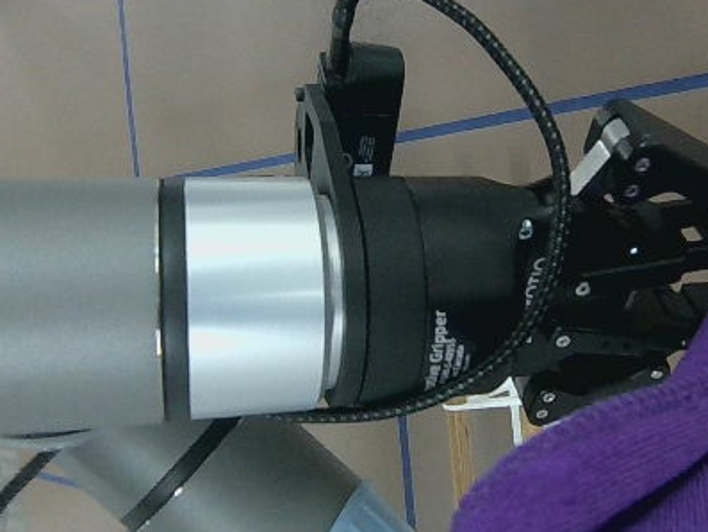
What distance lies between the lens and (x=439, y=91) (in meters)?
0.718

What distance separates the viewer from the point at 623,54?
1.954ft

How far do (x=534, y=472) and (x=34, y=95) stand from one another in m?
1.196

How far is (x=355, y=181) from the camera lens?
0.845ft

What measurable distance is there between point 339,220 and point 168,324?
5.6 centimetres

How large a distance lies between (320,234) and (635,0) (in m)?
0.442

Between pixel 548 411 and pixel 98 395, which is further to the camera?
pixel 548 411

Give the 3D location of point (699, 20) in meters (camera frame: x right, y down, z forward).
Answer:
(0.241, -0.171, 0.553)

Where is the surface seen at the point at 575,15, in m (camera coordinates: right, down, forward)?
(0.171, -0.194, 0.619)

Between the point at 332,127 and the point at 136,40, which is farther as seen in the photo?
the point at 136,40

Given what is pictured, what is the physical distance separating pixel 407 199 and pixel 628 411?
9.6cm

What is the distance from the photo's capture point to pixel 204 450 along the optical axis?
329mm

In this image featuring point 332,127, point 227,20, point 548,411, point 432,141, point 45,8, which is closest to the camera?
point 332,127

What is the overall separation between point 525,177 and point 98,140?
663 mm

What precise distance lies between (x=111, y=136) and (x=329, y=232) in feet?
2.994

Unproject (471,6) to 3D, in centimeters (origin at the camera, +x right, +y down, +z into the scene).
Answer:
(10.0, -22.0, 68.6)

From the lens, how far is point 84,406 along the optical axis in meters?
0.240

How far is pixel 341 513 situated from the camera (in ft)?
1.110

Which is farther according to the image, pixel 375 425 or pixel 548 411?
pixel 375 425

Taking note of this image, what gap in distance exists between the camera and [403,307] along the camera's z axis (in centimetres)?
24.4

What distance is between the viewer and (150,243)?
235mm

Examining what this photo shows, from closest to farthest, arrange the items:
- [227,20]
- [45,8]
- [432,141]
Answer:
[432,141] < [227,20] < [45,8]

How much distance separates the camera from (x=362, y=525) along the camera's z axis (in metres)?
0.340
